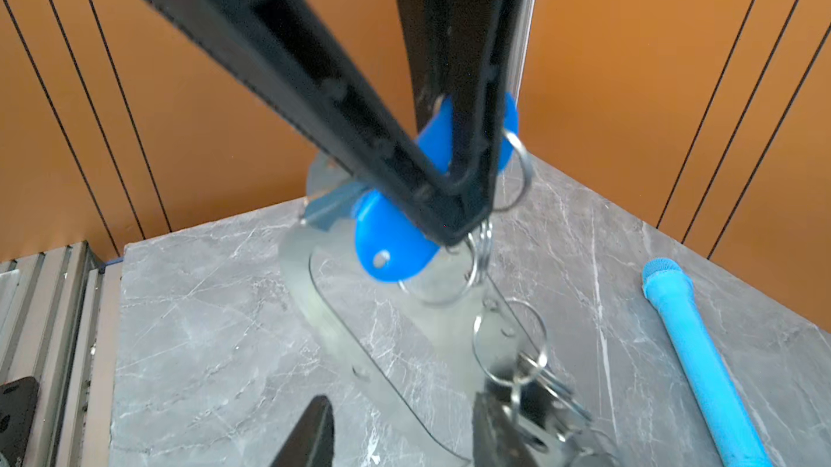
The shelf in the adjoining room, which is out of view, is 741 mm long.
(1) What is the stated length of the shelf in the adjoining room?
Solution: 741 mm
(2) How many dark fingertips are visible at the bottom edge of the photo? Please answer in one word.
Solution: Two
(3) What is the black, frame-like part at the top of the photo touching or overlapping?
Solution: Blue plastic pieces with metal rings
(4) Self-check: in my camera frame, up or down to aim at the spot located at [393, 239]?
Solution: up
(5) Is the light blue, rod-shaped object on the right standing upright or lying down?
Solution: It is lying down on the grey surface.
